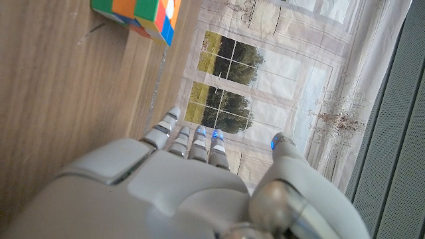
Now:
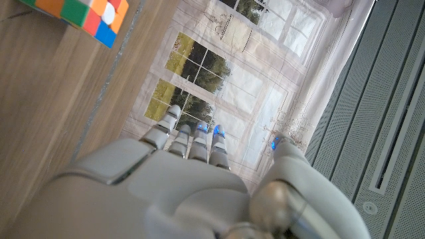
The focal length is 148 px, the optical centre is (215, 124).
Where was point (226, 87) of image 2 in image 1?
[261, 76]
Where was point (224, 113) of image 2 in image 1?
[262, 104]
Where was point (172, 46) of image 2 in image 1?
[201, 46]
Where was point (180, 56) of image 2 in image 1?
[210, 54]
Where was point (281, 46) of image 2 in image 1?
[317, 17]
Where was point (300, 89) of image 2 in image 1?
[348, 60]
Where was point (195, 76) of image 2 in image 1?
[227, 71]
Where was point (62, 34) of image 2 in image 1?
[125, 44]
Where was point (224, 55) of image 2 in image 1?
[253, 43]
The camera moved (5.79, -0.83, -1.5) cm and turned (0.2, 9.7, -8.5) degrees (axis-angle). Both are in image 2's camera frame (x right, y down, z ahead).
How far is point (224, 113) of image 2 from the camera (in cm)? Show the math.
In image 1: (262, 104)
Lens distortion: small
Corrected for the turn = (262, 104) rotated by (-0.2, -9.7, 8.5) degrees = (238, 110)
Parallax in x = 238 − 224 = 14 px
Pixels from centre = 238 − 215 = 23 px
Depth = (focal length × move right − pixels from centre × move ahead) / parallax = (148 × 5.79 − 23 × (-1.5)) / 14 = (856.92 − (-34.5)) / 14 = 891.42 / 14 = 63.7 cm
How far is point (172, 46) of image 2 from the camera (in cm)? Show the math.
In image 1: (201, 46)
Lens distortion: small, but non-square pixels can throw off triangulation
Depth by eye ≈ 57.7 cm
